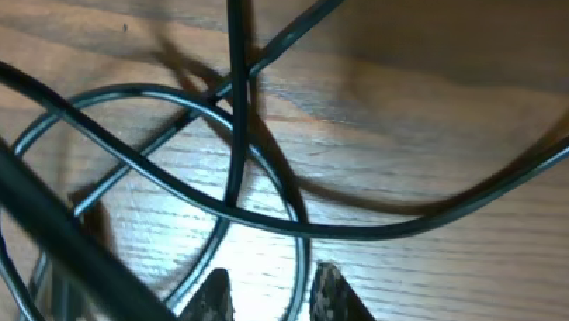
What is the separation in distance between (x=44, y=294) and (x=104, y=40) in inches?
4.05

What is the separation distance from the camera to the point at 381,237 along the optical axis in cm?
14.7

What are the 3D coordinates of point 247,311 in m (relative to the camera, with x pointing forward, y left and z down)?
(0.165, 0.013, 0.054)

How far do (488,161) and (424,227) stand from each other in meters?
0.028

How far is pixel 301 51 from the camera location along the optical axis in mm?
140

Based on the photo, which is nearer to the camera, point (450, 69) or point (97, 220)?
point (450, 69)

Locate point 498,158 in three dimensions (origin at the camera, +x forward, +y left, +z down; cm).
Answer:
(14.0, -6.4, -0.1)

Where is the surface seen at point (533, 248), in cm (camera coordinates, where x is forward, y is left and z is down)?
(14.6, -7.7, 2.7)

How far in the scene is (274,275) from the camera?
0.525 feet

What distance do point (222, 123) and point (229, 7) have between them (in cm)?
3.6

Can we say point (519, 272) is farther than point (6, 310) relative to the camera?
No

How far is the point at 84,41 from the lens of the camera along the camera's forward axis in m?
0.149

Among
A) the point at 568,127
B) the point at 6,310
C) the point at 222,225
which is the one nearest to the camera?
the point at 568,127

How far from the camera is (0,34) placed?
0.152m

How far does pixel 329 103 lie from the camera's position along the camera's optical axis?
143 mm

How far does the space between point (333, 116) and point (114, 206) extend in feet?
0.277

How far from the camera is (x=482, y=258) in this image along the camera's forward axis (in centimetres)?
14.9

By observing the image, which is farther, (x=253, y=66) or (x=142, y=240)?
(x=142, y=240)

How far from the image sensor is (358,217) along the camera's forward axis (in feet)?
0.495

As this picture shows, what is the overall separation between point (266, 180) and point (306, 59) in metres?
0.042

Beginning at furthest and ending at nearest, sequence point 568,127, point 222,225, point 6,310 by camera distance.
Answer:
point 6,310
point 222,225
point 568,127

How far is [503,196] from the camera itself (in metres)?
0.143
